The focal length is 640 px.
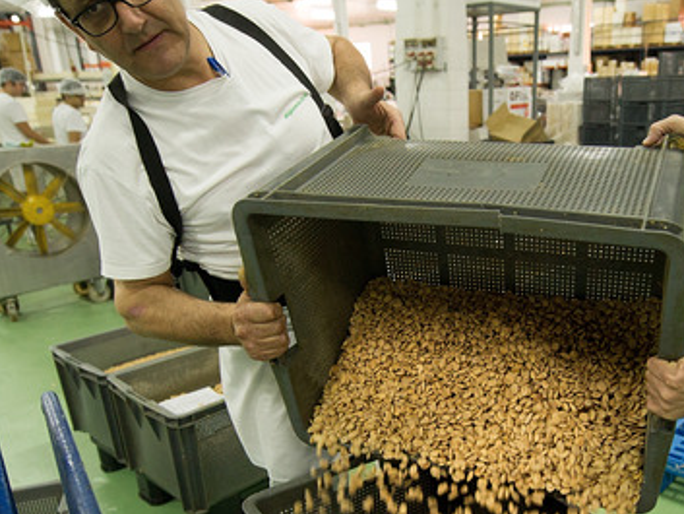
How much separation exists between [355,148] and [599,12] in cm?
1093

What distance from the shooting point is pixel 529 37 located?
42.9 ft

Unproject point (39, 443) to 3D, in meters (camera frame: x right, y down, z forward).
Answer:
(-1.32, 0.85, 3.07)

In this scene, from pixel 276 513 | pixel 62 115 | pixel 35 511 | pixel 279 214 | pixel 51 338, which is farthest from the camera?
pixel 62 115

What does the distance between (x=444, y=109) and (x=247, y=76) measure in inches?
181

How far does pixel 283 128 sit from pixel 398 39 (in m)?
4.94

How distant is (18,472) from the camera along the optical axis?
113 inches

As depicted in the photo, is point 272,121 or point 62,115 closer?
point 272,121

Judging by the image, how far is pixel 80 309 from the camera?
4.94 metres

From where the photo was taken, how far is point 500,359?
3.91 feet

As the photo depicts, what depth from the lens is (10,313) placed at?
4.80m

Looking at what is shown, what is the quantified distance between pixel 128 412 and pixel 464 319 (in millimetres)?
1542

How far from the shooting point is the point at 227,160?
1407 mm

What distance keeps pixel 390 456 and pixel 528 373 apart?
30 cm

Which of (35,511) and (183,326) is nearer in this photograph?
(183,326)

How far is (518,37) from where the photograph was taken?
42.0 ft

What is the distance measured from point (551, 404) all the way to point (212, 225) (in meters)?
0.79

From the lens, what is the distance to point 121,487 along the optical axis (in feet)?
8.88

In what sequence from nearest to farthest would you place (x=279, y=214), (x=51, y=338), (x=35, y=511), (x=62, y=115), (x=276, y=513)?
(x=279, y=214)
(x=276, y=513)
(x=35, y=511)
(x=51, y=338)
(x=62, y=115)

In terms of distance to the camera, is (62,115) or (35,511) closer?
(35,511)

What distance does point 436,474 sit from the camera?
1.12m

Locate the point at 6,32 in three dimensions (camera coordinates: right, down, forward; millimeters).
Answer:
(-5136, -3472, 11473)

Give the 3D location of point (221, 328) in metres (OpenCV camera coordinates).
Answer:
(-0.22, 0.14, 1.28)
